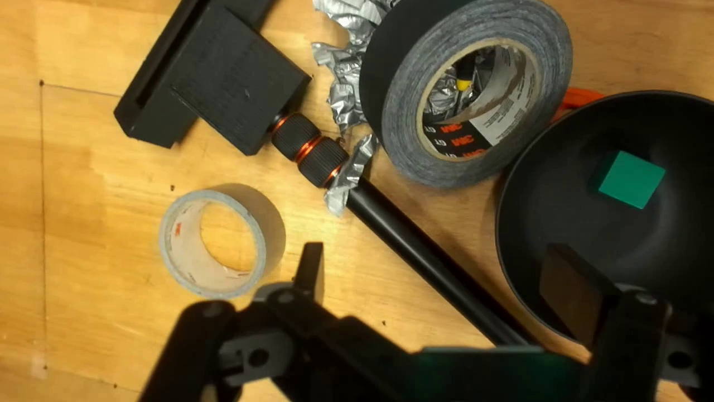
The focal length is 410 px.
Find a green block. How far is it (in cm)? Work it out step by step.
Pixel: (628, 177)
Endpoints: (618, 200), (637, 157)
Span in the image = √((637 − 618)² + (200 − 157)²) = 47 px
Actual span ≈ 3.2 cm
Depth = focal length × actual span ÷ span in the image = 410 × 3.2 ÷ 47 = 27.9 cm
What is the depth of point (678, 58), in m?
0.301
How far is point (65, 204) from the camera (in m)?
0.421
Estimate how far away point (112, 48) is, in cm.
38.3
